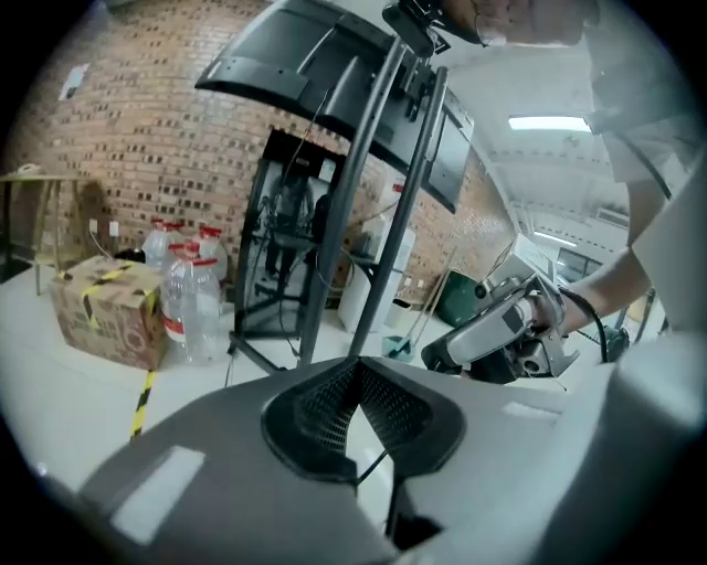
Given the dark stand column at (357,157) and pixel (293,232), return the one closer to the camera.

The dark stand column at (357,157)

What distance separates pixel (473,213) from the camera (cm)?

202.2 cm

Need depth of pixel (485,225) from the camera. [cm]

228.4 cm

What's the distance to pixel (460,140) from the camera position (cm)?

60.7 cm

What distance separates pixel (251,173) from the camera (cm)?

81.1 cm

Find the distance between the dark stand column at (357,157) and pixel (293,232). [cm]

47.9 cm

